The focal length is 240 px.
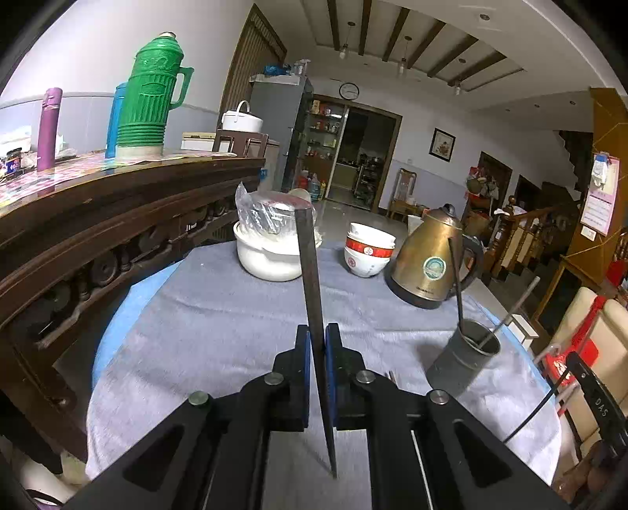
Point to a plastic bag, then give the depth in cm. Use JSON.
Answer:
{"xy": [263, 214], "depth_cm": 40.5}

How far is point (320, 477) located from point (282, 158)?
9.332ft

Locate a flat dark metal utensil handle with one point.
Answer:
[310,267]

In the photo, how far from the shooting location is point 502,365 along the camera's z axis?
35.7 cm

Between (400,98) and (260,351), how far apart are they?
15.914 feet

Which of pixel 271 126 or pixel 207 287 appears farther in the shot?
pixel 271 126

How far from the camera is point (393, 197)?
4287 millimetres

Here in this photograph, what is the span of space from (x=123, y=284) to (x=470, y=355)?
0.54 m

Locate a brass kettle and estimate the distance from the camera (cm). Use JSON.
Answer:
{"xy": [432, 259], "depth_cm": 46.5}

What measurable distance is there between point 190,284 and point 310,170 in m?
4.24

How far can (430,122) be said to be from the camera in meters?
3.56

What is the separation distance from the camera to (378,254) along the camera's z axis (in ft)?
1.70

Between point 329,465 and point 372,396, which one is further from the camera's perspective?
point 329,465

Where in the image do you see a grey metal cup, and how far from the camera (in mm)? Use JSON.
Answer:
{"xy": [465, 359], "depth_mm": 257}

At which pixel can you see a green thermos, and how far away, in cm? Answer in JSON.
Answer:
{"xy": [151, 94], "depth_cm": 31.8}

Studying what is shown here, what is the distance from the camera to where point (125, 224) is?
29.5 cm

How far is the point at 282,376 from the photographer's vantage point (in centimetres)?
7.9

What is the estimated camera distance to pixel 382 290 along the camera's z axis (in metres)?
0.54

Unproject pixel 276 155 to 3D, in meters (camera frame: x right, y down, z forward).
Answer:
(-0.392, -1.202, 2.318)

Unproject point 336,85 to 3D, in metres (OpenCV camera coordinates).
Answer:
(0.435, -3.402, 3.502)

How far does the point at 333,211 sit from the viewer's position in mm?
3812

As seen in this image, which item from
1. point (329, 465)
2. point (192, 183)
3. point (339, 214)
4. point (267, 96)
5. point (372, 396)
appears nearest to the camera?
point (372, 396)

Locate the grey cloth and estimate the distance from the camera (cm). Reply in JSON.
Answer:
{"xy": [220, 314], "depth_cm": 35.2}
